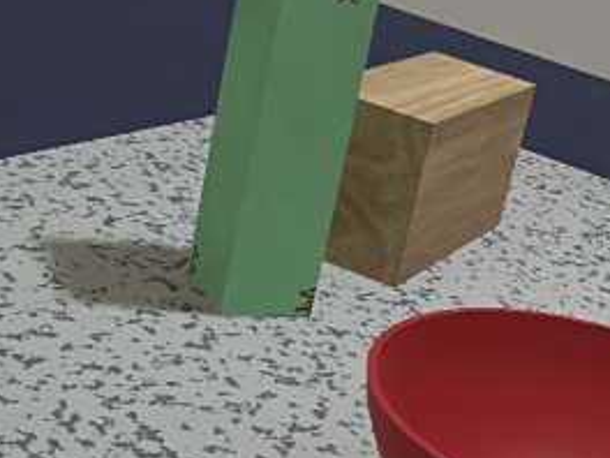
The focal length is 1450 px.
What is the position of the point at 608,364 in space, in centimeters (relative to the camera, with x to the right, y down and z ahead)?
(10.7, 4.8, 50.5)

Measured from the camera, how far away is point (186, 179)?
0.73 metres

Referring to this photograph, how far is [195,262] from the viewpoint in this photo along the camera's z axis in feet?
2.00

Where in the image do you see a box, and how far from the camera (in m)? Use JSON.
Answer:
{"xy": [296, 49], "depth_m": 0.548}

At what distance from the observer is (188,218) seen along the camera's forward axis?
2.222ft

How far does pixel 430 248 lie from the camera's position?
67.3 centimetres

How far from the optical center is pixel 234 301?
58.0 centimetres

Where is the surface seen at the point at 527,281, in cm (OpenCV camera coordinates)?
(10.7, 2.5, 68.9)

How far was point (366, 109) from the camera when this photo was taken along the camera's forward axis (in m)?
0.63

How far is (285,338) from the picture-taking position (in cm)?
57.2

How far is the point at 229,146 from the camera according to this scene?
57.9 centimetres

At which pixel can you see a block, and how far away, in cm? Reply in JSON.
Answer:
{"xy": [423, 165], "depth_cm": 62.6}
